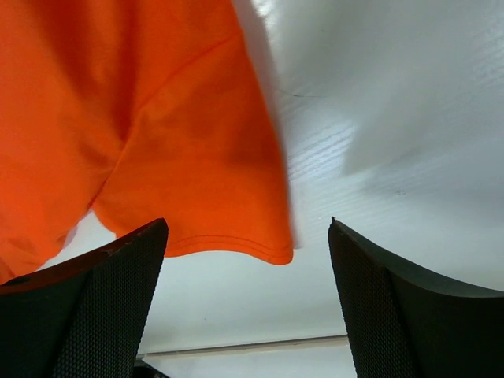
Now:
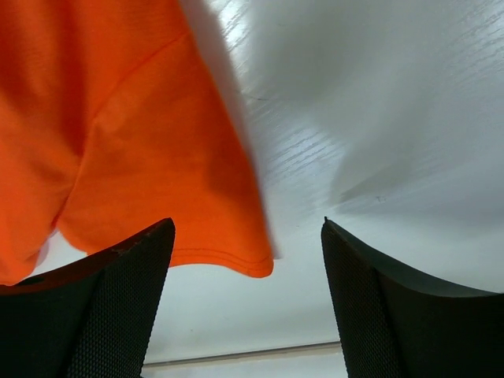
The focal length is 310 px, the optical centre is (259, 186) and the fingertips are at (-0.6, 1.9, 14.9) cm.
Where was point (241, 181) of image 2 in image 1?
[270, 171]
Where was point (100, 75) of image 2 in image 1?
[154, 67]
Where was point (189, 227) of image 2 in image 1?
[217, 214]
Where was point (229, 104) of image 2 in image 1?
[268, 99]
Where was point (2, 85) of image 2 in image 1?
[69, 73]
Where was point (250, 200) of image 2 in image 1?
[277, 189]
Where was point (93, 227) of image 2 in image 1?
[125, 210]
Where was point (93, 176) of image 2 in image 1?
[133, 161]
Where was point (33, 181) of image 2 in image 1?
[79, 163]
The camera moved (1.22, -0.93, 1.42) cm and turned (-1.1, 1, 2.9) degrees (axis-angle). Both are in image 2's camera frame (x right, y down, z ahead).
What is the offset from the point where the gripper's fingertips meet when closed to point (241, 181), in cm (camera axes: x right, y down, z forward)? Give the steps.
In image 1: (270, 171)
Lens distortion: small
Corrected for the turn = (270, 171) rotated by (1.1, -1, -2.9) degrees = (264, 165)
Parallax in x = 264 − 241 = 23 px
Pixels from centre = 264 − 259 = 5 px
Depth = (focal length × move right − pixels from centre × move ahead) / parallax = (310 × 1.22 − 5 × 1.42) / 23 = (378.2 − 7.1) / 23 = 371.1 / 23 = 16.1 cm
Right of the camera = (x − centre x) × depth / focal length = (241 − 259) × 16.1 / 310 = -0.9 cm
Down from the camera = (y − centre y) × depth / focal length = (181 − 186) × 16.1 / 310 = -0.3 cm
Offset = (right, down, depth) − fingertips = (-0.9, -0.3, 16.1) − (-0.6, 1.9, 14.9) = (-0.3, -2.2, 1.2) cm
Would closing now pinch that exact spot? no
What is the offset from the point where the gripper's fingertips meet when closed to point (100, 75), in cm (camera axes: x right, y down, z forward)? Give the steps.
In image 1: (154, 67)
Lens distortion: small
Corrected for the turn = (154, 67) rotated by (1.1, -1, -2.9) degrees = (141, 65)
Parallax in x = 141 − 100 = 41 px
Pixels from centre = 141 − 259 = -118 px
Depth = (focal length × move right − pixels from centre × move ahead) / parallax = (310 × 1.22 − (-118) × 1.42) / 41 = (378.2 − (-167.56)) / 41 = 545.76 / 41 = 13.3 cm
Right of the camera = (x − centre x) × depth / focal length = (100 − 259) × 13.3 / 310 = -6.8 cm
Down from the camera = (y − centre y) × depth / focal length = (75 − 186) × 13.3 / 310 = -4.8 cm
Offset = (right, down, depth) − fingertips = (-6.8, -4.8, 13.3) − (-0.6, 1.9, 14.9) = (-6.2, -6.7, -1.6) cm
Would closing now pinch that exact spot? no
